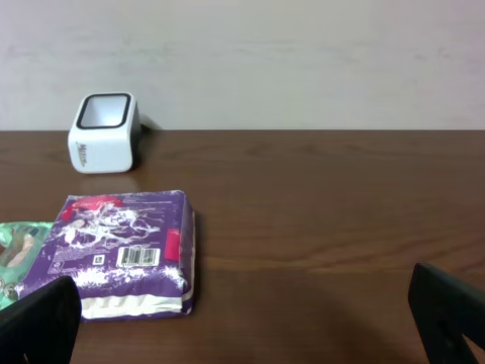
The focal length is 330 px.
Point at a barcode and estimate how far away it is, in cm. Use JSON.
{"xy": [134, 257], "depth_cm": 25.4}
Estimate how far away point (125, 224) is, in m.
0.285
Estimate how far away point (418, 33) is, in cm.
51.4
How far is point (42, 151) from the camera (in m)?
0.551
